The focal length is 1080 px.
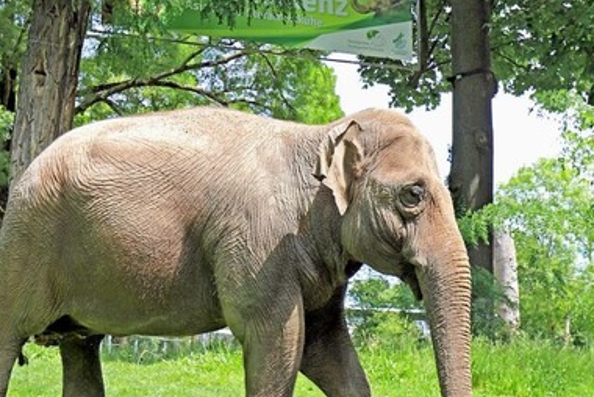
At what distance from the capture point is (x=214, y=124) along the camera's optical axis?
8191mm

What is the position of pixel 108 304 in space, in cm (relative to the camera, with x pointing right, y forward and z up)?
(-139, 797, -78)

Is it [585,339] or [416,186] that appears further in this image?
[585,339]

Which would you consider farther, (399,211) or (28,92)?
(28,92)

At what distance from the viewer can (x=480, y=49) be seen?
17533 millimetres

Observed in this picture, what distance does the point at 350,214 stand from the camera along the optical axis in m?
7.23

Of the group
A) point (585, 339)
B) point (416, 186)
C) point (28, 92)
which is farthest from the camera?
point (585, 339)

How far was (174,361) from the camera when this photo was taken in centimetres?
1501

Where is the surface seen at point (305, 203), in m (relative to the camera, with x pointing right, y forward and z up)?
(0.06, 7.51, -0.04)

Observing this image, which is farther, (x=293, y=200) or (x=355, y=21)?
(x=355, y=21)

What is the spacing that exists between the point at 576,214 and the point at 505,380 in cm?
256

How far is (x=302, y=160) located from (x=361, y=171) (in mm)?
550

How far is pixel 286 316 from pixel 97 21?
10.6m

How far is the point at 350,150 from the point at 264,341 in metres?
1.42

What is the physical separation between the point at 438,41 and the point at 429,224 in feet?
49.9

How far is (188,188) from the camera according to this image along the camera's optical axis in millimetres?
7778

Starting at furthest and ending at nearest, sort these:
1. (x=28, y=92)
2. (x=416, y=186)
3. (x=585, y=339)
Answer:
1. (x=585, y=339)
2. (x=28, y=92)
3. (x=416, y=186)

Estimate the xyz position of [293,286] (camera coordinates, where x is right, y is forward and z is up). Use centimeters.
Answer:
(-3, 735, -60)

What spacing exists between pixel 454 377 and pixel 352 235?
117 cm

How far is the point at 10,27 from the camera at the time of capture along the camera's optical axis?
70.4 ft

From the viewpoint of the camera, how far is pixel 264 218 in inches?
293

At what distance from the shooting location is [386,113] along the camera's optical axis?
762cm

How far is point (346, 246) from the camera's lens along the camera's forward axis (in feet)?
23.9
